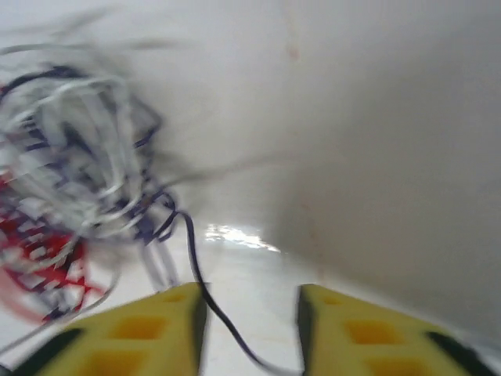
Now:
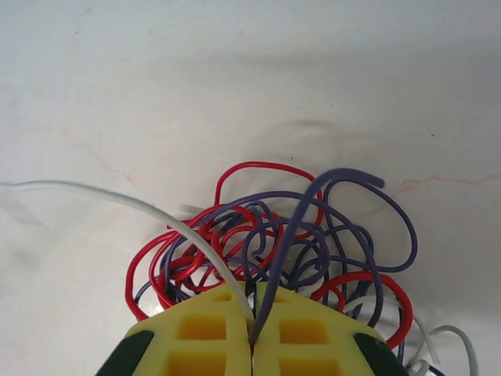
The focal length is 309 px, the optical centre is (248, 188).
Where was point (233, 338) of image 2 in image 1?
on the gripper
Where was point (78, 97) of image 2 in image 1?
out of view
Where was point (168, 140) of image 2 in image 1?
out of view
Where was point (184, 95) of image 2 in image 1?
out of view
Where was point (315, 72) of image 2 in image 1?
out of view
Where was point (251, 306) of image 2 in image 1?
on the gripper
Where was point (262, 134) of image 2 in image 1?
out of view
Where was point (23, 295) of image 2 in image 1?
out of view
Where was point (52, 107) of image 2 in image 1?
out of view
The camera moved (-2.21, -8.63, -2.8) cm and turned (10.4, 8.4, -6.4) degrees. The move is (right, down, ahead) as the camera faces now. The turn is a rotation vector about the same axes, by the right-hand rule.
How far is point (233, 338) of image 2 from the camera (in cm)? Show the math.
In image 1: it moves with the camera, so can't triangulate
Depth by eye ≈ 6.2 cm
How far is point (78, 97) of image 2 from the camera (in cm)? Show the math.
In image 1: out of view, so can't triangulate
Depth by eye ≈ 15.3 cm
